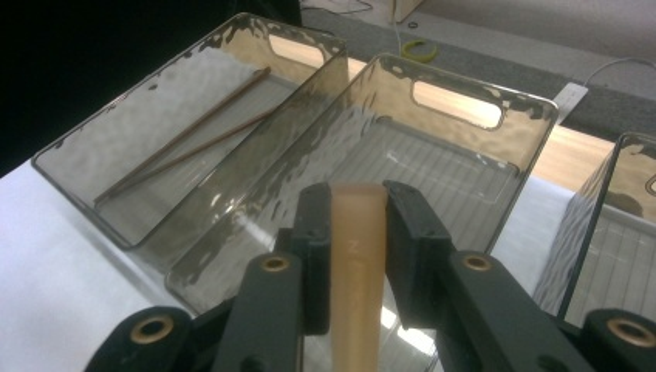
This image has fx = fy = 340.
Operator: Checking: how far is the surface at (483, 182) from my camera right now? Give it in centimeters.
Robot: 30.3
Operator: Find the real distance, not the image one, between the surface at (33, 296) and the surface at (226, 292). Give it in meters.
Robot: 0.178
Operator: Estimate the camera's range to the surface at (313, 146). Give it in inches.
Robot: 11.1
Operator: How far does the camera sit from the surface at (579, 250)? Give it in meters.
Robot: 0.187
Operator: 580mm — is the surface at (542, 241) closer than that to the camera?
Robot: yep
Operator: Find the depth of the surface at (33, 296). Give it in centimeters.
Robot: 29.0
